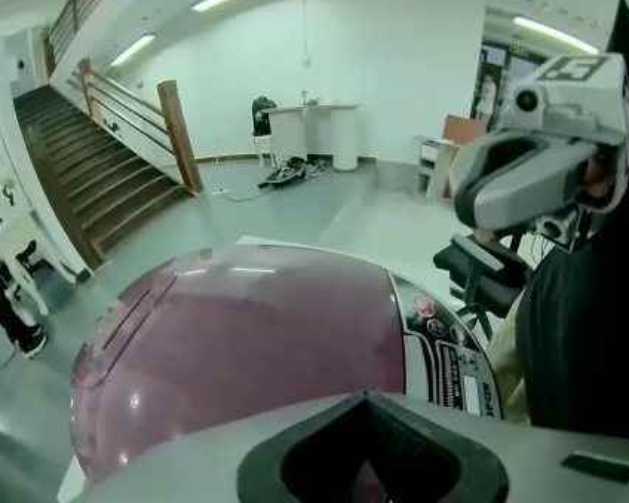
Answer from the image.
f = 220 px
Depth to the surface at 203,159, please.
Somewhere near 386 centimetres.

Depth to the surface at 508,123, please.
Somewhere near 13 centimetres.

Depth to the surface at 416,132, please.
Somewhere near 241 centimetres.

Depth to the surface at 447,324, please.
Somewhere near 14 centimetres.

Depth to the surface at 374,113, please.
Somewhere near 249 centimetres.

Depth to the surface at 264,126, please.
Somewhere near 276 centimetres.

